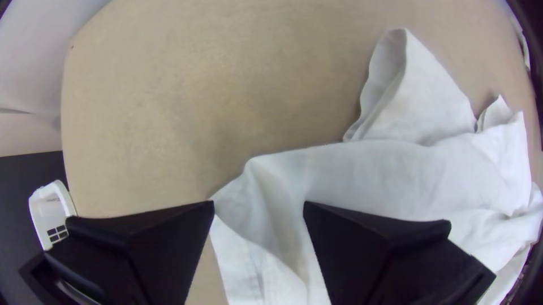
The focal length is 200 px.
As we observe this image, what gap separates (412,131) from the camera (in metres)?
0.093

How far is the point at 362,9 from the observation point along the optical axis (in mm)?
109

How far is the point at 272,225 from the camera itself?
4.78 inches

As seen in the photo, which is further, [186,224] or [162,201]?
[162,201]

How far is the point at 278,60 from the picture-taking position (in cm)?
12.4

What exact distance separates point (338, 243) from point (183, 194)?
117 millimetres

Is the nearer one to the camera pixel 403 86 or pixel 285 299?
pixel 403 86

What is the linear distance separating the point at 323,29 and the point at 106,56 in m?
0.224

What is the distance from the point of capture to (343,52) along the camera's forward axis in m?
0.117

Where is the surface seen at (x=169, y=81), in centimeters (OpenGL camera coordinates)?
(-7.1, 6.1, -13.8)

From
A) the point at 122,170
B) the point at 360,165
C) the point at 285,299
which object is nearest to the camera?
the point at 360,165

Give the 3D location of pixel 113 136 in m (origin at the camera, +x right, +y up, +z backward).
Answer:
(-0.140, 0.019, -0.152)

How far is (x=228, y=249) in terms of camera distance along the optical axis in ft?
0.441

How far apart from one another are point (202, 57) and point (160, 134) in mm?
70

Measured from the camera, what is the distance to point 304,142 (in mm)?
127

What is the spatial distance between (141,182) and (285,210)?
0.408 ft

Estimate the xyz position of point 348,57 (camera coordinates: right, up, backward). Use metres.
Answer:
(0.065, 0.071, -0.116)

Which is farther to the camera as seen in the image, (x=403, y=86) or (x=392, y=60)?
(x=392, y=60)

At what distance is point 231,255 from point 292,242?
0.050 meters

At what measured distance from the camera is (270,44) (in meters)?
0.124

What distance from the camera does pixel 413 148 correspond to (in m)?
0.095

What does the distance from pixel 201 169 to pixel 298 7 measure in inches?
5.80

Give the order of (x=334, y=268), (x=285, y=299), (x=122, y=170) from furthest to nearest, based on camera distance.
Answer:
(x=122, y=170), (x=285, y=299), (x=334, y=268)
